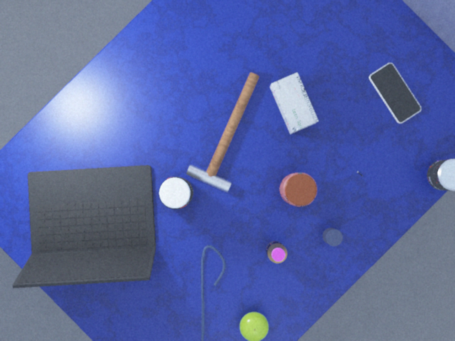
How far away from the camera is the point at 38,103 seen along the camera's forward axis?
8.427 feet

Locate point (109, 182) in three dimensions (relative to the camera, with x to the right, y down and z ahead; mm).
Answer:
(-288, 29, 1898)

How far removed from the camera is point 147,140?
191.2 centimetres

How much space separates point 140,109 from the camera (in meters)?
1.913

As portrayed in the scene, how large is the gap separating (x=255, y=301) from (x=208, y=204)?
26.4 centimetres

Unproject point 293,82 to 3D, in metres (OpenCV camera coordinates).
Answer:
(0.158, -0.211, 1.843)

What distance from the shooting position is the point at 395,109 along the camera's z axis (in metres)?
1.904

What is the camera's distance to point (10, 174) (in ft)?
6.269

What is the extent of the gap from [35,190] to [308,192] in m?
0.668

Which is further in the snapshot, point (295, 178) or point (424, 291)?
point (424, 291)

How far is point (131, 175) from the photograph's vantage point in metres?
1.898

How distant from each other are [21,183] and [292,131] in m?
0.677

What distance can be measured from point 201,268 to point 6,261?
93.9cm

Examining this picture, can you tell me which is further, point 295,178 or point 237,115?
point 237,115

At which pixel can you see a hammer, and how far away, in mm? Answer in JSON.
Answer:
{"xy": [225, 141], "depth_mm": 1886}

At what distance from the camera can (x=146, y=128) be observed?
75.29 inches

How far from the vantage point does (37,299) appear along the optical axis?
2.557 m

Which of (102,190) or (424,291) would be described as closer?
(102,190)

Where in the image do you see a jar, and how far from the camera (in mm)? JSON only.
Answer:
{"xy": [298, 189], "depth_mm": 1771}
